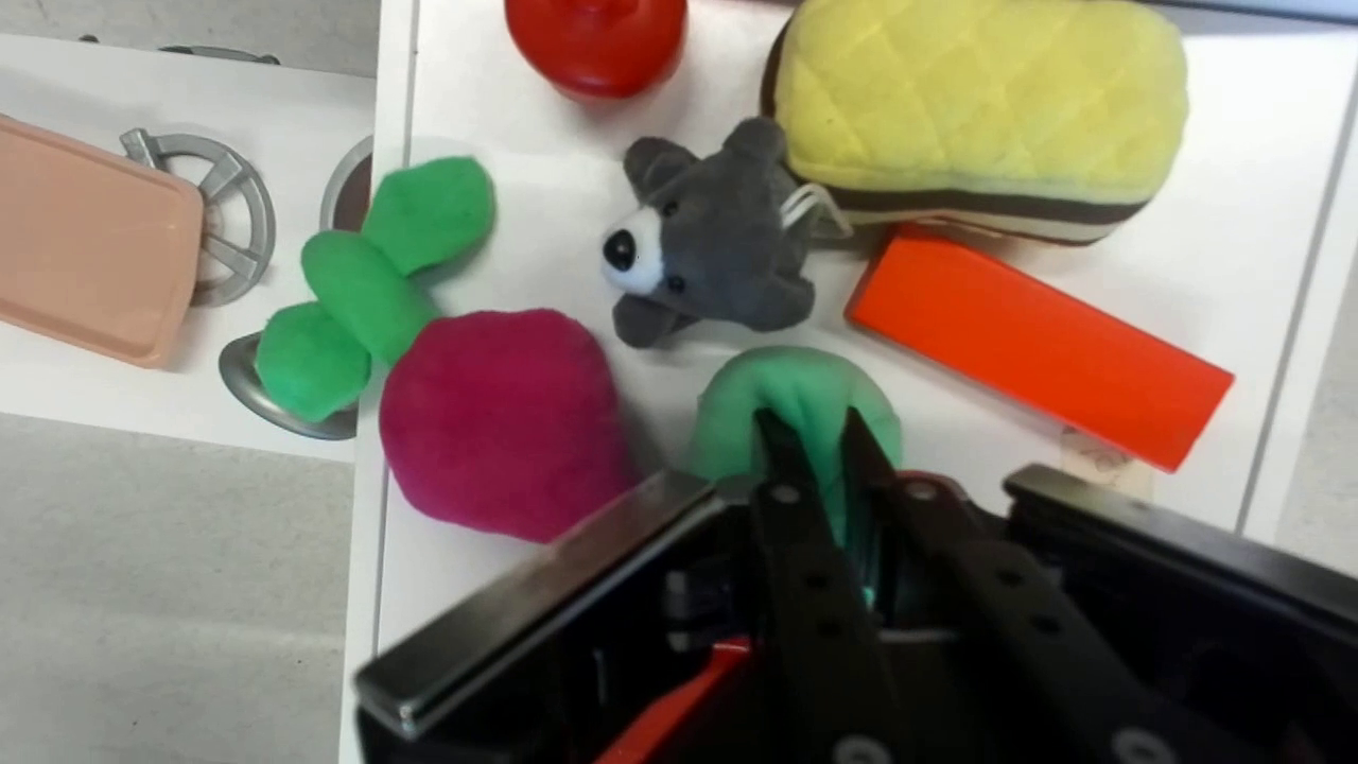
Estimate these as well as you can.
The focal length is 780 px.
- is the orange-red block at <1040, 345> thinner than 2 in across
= yep
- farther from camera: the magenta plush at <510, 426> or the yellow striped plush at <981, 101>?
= magenta plush
